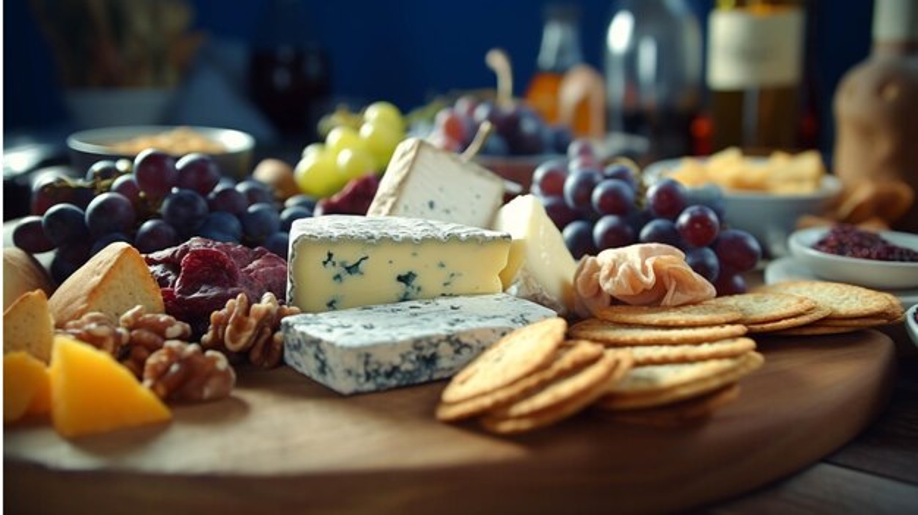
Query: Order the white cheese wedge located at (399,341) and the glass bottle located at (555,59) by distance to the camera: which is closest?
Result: white cheese wedge
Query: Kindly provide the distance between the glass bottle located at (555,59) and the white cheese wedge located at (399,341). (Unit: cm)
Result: 69.6
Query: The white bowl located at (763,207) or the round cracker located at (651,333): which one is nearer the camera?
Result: round cracker
